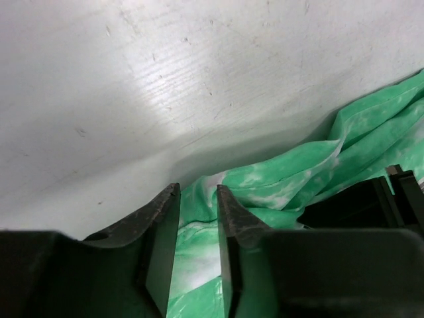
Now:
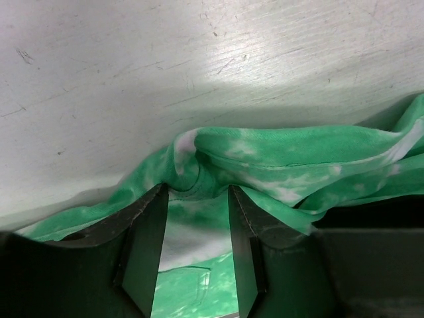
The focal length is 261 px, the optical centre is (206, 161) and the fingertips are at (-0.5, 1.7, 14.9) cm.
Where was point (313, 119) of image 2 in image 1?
[278, 138]
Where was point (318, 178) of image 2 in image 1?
[298, 182]
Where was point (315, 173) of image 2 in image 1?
[296, 180]
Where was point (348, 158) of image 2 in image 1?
[313, 163]
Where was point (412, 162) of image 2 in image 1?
[345, 154]
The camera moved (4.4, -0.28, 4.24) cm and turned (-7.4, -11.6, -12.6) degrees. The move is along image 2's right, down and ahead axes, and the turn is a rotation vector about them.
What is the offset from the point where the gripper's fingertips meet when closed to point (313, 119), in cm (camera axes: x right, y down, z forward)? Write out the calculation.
Match in image 1: (278, 138)
Lens distortion: small
Corrected for the turn = (278, 138) rotated by (7.4, 11.6, 12.6) degrees = (348, 124)
Disparity in x = 348 - 313 = 35 px
Pixels from centre = 348 - 206 = 142 px
Depth = (focal length · move right - pixels from centre · move ahead) / disparity = (261 · 4.4 - 142 · 4.24) / 35 = (1148.4 - 602.08) / 35 = 546.32 / 35 = 15.6 cm
Right of the camera = (x - centre x) · depth / focal length = (313 - 206) · 15.6 / 261 = 6.4 cm
Down from the camera = (y - centre y) · depth / focal length = (119 - 161) · 15.6 / 261 = -2.5 cm
From the fingertips = (right, down, depth) - fingertips = (6.4, -2.5, 15.6) - (-0.5, 1.7, 14.9) = (6.9, -4.2, 0.7) cm
Between the fingers? no
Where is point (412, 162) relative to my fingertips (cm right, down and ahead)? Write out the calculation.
Match in image 1: (345, 154)
Lens distortion: small, but the parallax is too slight for a reliable depth
Depth ≈ 17.0 cm
Right of the camera ≈ 13.6 cm
Down from the camera ≈ 0.1 cm
From the fingertips = (right, down, depth) - fingertips = (13.6, 0.1, 17.0) - (-0.5, 1.7, 14.9) = (14.1, -1.6, 2.1) cm
Between the fingers? no
